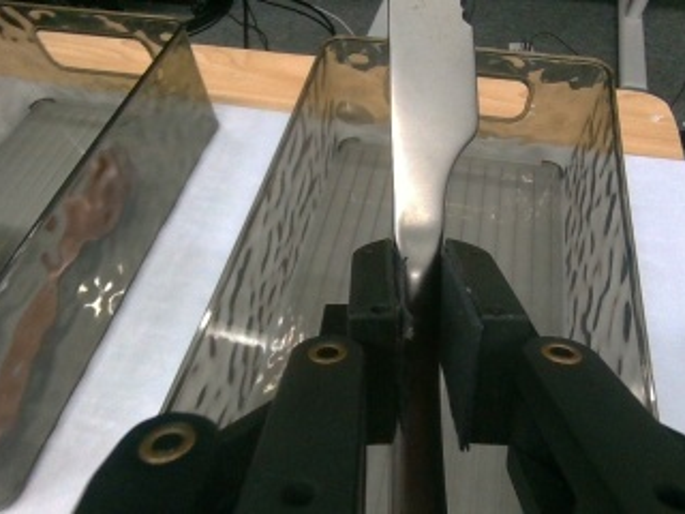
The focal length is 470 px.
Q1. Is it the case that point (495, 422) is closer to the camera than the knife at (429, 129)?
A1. yep

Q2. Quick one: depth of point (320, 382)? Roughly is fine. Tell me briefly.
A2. The depth is 65 mm.

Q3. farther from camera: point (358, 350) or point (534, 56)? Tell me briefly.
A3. It would be point (534, 56).

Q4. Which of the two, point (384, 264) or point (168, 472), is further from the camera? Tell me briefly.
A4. Point (384, 264) lies farther out.

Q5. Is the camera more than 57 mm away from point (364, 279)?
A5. yep

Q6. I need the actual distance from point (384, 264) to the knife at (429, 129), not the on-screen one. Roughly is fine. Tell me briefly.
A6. It's about 30 mm.

